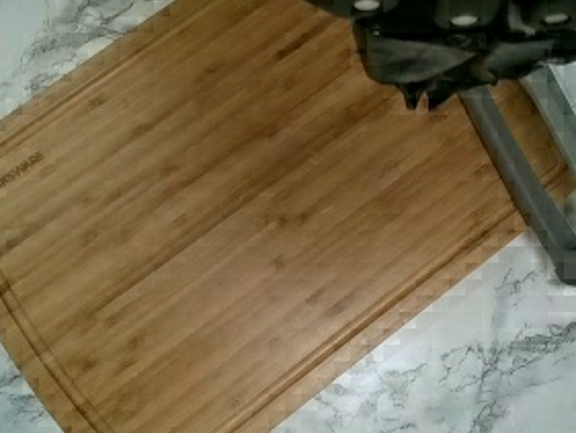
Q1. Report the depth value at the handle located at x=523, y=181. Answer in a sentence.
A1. The camera is 0.429 m from the handle located at x=523, y=181.

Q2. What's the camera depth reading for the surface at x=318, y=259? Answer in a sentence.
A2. Its depth is about 0.447 m.

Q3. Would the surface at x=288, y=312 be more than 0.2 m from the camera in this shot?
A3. yes

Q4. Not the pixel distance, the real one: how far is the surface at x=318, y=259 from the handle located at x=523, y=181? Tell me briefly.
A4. Somewhere around 0.152 m.

